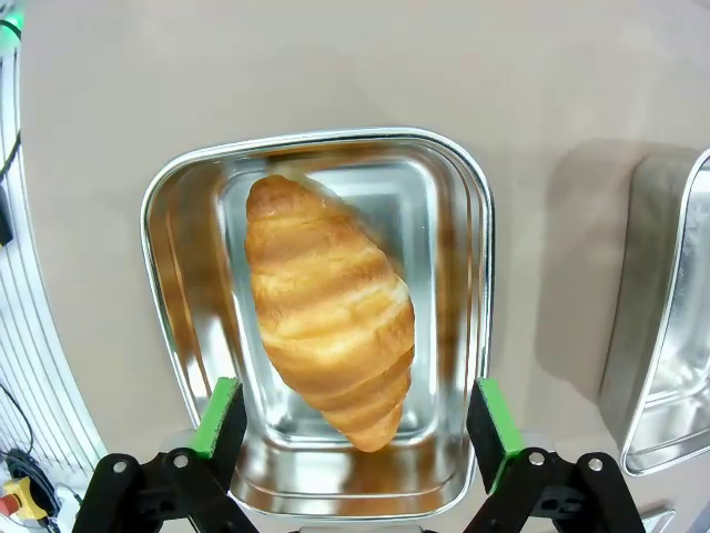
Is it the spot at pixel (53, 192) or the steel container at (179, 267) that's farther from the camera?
spot at pixel (53, 192)
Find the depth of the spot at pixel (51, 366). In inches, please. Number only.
16.1
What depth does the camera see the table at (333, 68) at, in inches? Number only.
6.5
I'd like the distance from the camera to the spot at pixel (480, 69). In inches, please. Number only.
6.3
